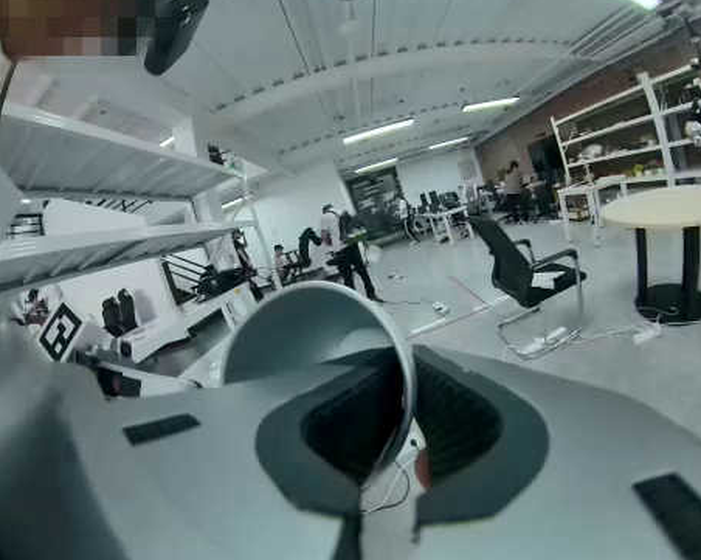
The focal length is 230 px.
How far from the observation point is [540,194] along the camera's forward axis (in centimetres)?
377.5

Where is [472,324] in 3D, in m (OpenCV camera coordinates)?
(1.040, 0.429, 1.874)

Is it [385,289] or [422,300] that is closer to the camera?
[422,300]

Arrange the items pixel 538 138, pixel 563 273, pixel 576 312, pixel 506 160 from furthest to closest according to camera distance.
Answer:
pixel 506 160 → pixel 538 138 → pixel 576 312 → pixel 563 273

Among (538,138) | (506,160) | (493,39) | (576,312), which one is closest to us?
(576,312)

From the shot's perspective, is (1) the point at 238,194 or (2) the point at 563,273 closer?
(2) the point at 563,273

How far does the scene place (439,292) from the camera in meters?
2.79

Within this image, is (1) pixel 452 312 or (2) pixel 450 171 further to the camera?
(2) pixel 450 171

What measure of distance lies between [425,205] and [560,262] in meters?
3.60

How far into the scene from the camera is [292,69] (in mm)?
1885

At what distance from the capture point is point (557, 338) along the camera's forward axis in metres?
1.20

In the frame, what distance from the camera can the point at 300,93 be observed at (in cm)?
210.6

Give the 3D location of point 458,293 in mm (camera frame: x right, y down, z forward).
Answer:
(1238, 195, 2542)

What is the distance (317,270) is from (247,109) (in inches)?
153.47

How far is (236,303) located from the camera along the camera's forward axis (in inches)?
86.29

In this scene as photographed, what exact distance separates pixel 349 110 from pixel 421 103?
1.38m

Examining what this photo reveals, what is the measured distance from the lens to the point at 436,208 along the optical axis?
4.86 m

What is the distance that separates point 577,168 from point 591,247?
90.66 inches

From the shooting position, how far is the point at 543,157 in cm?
347.9

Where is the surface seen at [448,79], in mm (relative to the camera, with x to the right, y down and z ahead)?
(1395, -3092, 2561)

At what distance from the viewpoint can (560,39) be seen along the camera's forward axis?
4.255 feet

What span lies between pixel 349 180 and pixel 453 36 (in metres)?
3.87

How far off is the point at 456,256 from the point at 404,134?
9.932 ft
